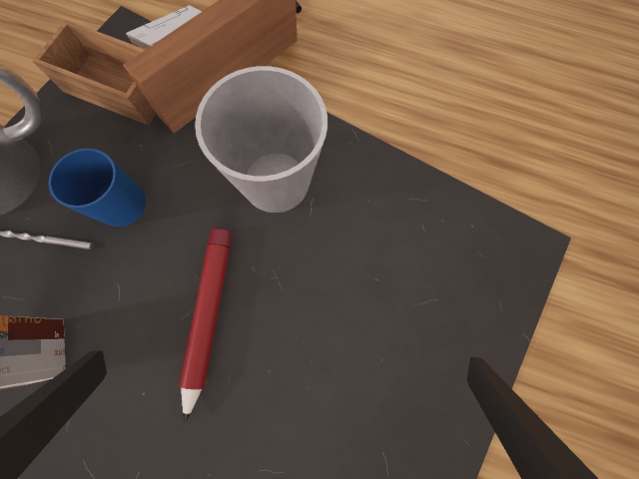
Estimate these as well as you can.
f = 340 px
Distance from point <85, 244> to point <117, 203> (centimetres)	5
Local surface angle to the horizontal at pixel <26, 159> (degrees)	90
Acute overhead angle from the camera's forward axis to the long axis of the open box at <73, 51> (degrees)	72
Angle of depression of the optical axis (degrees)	74
